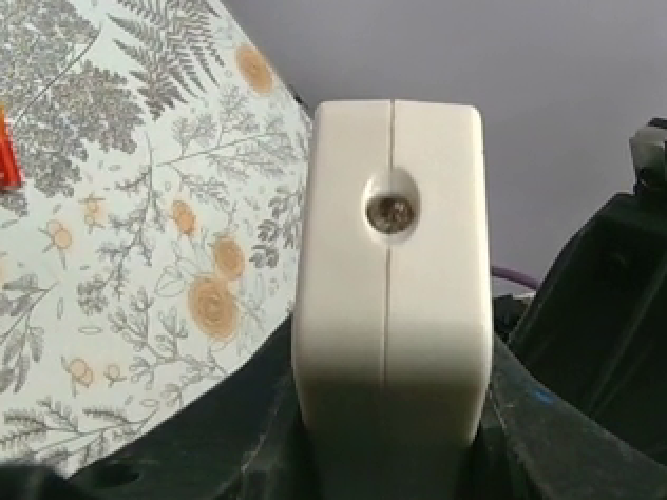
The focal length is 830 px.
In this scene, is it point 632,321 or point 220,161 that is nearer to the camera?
point 632,321

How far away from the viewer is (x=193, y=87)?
1.810 feet

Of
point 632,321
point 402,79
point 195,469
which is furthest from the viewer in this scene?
point 402,79

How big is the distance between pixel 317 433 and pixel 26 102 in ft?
1.254

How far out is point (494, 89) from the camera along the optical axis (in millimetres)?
672

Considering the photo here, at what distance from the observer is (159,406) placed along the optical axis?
42.7 centimetres

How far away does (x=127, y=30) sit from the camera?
0.518 metres

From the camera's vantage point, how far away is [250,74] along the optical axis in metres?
0.616

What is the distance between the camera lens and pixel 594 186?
0.704m

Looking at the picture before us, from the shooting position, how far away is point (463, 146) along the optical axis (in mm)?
88

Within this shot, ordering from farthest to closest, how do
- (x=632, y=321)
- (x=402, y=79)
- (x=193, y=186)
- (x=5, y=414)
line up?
(x=402, y=79) > (x=193, y=186) > (x=5, y=414) > (x=632, y=321)

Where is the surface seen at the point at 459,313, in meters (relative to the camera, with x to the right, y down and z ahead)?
(0.012, 0.006, 0.078)

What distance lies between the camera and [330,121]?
0.092 meters

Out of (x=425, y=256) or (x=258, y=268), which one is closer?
(x=425, y=256)

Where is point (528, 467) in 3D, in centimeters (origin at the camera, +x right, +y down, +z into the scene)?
(1.8, 2.0, 7.7)

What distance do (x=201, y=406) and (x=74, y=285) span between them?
13.07 inches

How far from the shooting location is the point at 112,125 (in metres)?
0.476

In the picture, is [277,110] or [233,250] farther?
[277,110]

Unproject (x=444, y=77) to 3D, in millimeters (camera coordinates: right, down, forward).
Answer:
(92, -143, 674)

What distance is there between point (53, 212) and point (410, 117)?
1.175ft

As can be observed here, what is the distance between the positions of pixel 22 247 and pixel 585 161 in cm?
47.4

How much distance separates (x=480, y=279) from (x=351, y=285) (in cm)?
1.3
